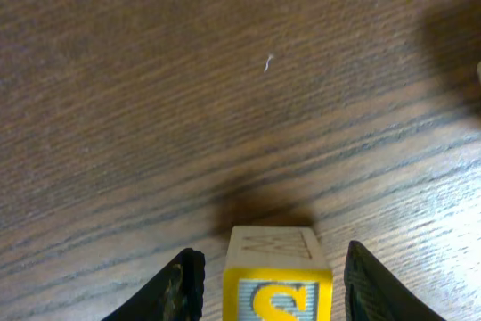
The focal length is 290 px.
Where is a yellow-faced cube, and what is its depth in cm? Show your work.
Pixel: (278, 275)
Edge pixels: (224, 273), (331, 273)
Span in the image = 331 − 224 = 107 px
Physical span ≈ 2.9 cm
Depth = focal length × physical span / span in the image = 290 × 2.9 / 107 = 7.9 cm
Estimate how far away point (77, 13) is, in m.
0.10
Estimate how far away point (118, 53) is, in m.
0.10
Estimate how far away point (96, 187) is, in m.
0.11
